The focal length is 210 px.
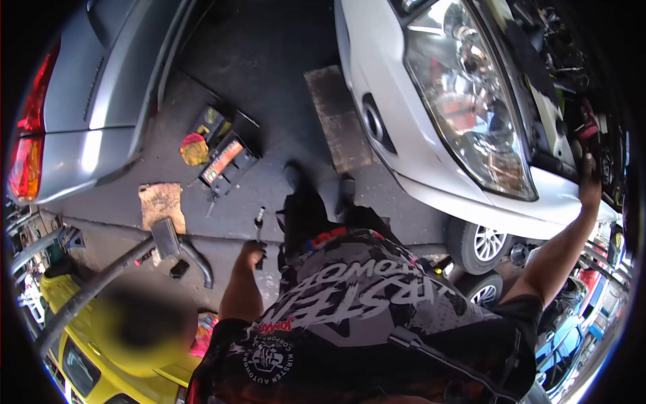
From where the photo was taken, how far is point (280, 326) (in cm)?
19.8

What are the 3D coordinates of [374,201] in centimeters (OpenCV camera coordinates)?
(34.5, -6.5, 137.6)

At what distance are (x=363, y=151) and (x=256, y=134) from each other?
69.5cm

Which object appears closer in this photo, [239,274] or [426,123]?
[426,123]

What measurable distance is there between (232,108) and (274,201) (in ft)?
2.275

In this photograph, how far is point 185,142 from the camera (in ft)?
3.325

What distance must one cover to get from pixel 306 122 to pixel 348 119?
0.385 meters

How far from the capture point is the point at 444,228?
5.210ft

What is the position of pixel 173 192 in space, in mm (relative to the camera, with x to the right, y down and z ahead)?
(-1116, -140, 1240)

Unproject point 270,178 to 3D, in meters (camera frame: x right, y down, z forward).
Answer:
(-0.332, -0.210, 1.270)

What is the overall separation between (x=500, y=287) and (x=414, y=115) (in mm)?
2391

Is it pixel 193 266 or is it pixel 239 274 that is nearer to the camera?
pixel 239 274

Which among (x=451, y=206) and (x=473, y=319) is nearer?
(x=473, y=319)

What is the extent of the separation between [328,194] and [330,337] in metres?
1.157

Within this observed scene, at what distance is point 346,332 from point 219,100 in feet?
4.803

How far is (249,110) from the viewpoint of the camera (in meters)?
1.171

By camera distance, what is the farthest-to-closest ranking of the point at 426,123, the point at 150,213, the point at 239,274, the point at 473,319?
the point at 150,213 → the point at 239,274 → the point at 426,123 → the point at 473,319

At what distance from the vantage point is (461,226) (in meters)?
1.272

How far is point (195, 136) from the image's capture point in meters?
0.969

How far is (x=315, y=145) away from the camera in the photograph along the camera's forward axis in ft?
4.141

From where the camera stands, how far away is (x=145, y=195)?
4.026 feet

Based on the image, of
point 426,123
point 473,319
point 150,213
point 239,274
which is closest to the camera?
point 473,319

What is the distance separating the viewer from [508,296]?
0.856ft
